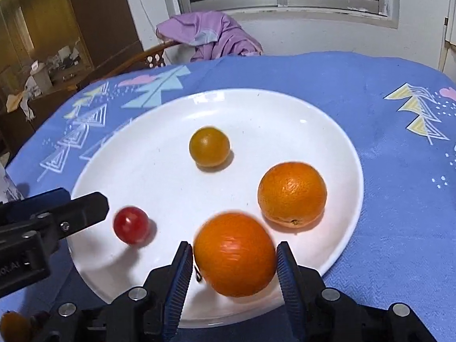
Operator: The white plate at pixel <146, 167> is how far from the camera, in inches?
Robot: 9.9
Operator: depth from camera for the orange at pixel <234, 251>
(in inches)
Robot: 4.0
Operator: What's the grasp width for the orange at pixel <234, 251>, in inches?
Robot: 1.4
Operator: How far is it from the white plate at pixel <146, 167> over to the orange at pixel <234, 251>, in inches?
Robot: 7.3
